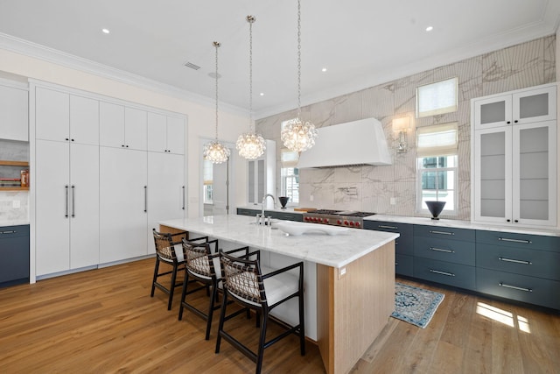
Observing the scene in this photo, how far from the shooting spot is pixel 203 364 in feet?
6.11

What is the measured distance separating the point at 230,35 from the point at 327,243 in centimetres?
285

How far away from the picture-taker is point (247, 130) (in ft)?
20.9

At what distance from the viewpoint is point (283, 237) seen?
2.30 m

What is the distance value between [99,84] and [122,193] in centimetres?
178

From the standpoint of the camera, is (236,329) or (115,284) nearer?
(236,329)

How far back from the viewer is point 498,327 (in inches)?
92.2

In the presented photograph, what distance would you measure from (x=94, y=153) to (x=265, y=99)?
11.1ft

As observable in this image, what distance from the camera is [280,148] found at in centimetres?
586

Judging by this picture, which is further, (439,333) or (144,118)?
(144,118)

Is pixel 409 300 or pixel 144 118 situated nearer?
pixel 409 300

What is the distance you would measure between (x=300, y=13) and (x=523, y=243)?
137 inches

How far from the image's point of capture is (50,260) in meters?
3.55

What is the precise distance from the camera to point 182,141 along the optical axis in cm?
504

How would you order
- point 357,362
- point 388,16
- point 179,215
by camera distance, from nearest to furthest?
point 357,362 < point 388,16 < point 179,215

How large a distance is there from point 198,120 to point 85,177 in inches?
91.4

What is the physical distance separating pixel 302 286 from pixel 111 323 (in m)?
1.98

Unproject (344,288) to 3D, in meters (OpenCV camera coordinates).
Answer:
(0.44, 0.69, 1.69)

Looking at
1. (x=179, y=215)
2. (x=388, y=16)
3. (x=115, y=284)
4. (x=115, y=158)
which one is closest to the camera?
(x=388, y=16)

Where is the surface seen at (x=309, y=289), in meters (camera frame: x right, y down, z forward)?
(0.24, 0.85, 2.04)

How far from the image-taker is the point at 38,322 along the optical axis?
245cm

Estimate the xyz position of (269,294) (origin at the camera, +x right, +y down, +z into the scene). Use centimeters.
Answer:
(-7, 78, 178)

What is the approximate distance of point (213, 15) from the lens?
279cm
